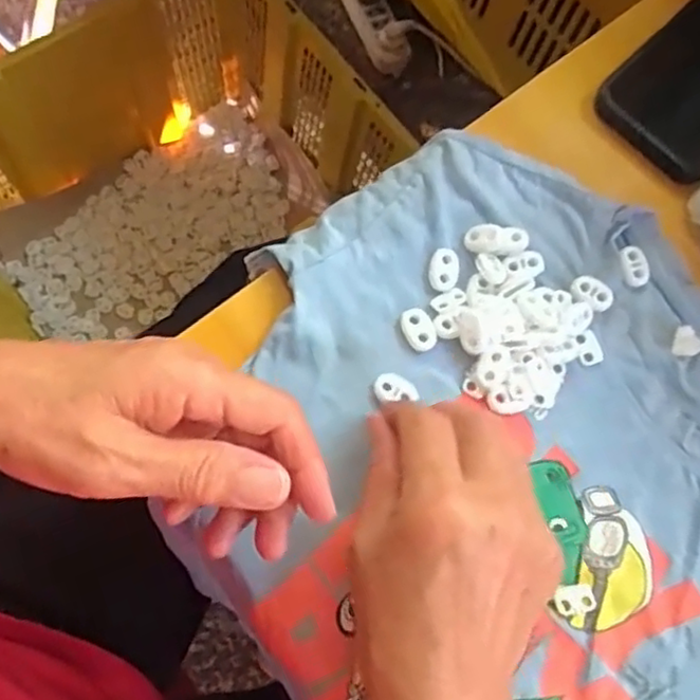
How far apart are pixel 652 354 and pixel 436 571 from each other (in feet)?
0.62

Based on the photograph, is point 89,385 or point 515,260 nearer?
point 89,385

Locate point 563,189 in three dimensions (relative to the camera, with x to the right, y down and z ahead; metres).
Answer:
(0.118, -0.088, 0.375)

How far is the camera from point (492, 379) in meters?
0.34

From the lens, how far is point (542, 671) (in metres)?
0.31

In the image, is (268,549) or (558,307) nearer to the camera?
(268,549)

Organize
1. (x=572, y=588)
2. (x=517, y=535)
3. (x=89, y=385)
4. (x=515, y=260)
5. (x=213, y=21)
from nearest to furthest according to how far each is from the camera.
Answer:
(x=89, y=385), (x=517, y=535), (x=572, y=588), (x=515, y=260), (x=213, y=21)

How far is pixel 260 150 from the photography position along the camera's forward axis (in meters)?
0.94

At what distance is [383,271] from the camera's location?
357 mm

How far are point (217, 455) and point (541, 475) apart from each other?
0.17 meters

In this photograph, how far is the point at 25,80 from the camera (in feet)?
2.38

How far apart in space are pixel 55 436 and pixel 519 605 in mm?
181

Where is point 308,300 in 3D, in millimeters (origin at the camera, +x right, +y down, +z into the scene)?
(-21, -25, 340)

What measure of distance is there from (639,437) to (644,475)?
0.02 metres

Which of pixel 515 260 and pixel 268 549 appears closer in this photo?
pixel 268 549

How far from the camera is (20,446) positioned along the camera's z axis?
225mm

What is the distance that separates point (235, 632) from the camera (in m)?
0.80

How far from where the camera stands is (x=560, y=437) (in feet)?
1.13

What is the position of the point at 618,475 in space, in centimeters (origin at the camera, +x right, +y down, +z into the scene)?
(13.5, 6.3, 34.2)

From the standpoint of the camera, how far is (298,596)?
0.31m

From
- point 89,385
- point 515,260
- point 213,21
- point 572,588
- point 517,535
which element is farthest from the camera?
point 213,21

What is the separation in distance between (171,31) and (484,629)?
0.79 meters

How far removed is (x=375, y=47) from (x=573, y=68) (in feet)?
2.21
